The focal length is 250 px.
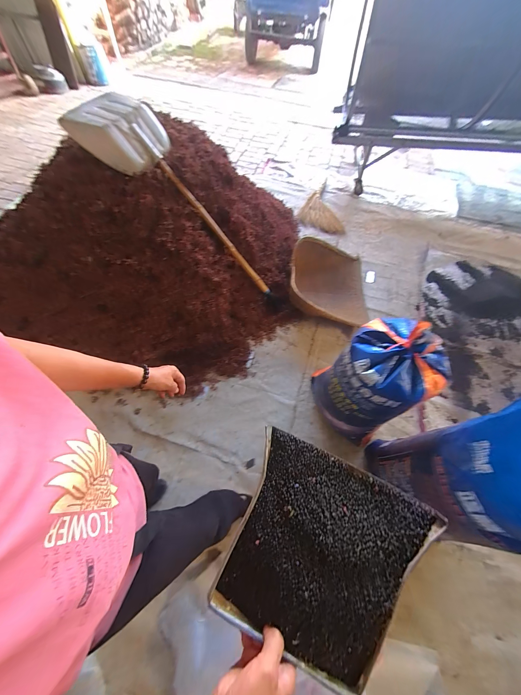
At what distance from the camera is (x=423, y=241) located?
1.916 meters

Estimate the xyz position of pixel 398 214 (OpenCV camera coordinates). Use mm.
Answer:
(1145, -1102, 2063)

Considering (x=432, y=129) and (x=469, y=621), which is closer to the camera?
(x=469, y=621)

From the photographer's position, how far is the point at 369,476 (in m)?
0.377

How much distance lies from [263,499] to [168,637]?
3.303ft

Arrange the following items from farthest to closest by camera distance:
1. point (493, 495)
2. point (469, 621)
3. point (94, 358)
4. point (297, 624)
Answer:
point (469, 621), point (493, 495), point (94, 358), point (297, 624)

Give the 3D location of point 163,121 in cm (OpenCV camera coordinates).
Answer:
(-47.2, -109.8, 120.9)

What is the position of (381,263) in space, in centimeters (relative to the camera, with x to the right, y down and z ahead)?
(89.8, -62.3, 184.9)

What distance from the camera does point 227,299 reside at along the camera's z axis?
4.566 ft

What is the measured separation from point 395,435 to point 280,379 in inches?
25.80

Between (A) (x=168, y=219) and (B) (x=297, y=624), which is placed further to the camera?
(A) (x=168, y=219)

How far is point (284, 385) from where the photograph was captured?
1381 mm

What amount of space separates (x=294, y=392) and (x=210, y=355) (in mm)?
509

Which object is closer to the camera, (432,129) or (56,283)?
(56,283)

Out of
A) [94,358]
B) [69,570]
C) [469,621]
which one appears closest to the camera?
[69,570]

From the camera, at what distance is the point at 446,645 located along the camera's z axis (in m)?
0.908

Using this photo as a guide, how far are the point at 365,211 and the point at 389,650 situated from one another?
100.96 inches

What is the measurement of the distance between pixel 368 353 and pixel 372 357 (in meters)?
0.020

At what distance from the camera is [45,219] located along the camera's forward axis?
3.579ft

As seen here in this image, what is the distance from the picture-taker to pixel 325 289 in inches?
66.44

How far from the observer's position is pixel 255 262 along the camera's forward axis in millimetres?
1506

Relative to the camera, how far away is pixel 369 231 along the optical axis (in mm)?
1996

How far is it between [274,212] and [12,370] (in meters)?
1.834
